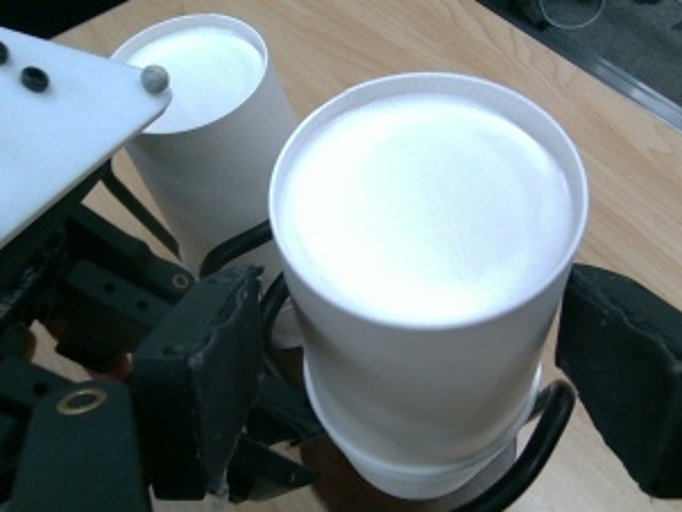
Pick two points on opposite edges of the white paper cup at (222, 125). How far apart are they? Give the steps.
Physical size ≈ 5.5 cm
Edge pixels: (136, 168), (285, 95)
Size in pixels = √((285 - 136)² + (168 - 95)²) = 166 px
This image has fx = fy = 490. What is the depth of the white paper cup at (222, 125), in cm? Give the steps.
Distance = focal length · physical size / size in pixels = 490 · 5.5 / 166 = 16.2 cm
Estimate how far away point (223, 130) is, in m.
0.151
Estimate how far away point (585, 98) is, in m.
0.352
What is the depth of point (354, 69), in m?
0.385
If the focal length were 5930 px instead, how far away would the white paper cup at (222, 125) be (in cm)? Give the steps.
Distance = focal length · physical size / size in pixels = 5930 · 5.5 / 166 = 196.5 cm
